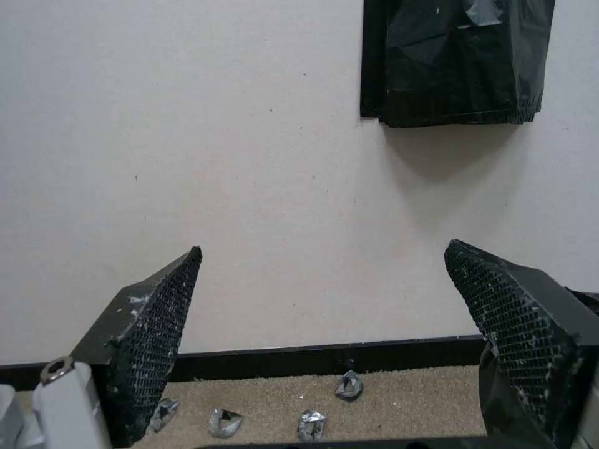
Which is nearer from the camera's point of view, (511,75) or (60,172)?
(511,75)

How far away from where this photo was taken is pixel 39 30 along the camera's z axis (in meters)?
0.506

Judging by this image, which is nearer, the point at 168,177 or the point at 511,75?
the point at 511,75

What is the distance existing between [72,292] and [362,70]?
66.0 centimetres

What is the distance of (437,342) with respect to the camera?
2.119 ft

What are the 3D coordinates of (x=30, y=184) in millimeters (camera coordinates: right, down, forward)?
(-509, -59, 569)

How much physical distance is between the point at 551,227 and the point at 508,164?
14.2 centimetres

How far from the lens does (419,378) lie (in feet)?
2.086

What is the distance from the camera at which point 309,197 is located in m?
0.569

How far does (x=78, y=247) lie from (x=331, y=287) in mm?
510

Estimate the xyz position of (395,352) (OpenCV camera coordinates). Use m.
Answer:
(0.206, 0.202, 0.648)

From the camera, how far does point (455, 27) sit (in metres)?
0.419

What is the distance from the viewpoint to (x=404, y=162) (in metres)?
0.552

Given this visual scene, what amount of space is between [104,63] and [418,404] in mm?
738

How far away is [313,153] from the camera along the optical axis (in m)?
0.550

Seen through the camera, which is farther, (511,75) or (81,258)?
(81,258)

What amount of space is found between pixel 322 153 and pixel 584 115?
1.537 ft

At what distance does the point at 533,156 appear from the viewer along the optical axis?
55.1 centimetres

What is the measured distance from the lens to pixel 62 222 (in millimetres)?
586

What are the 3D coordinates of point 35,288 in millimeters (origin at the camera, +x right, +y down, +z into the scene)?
(-549, 97, 623)

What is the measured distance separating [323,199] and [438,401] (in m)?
0.373
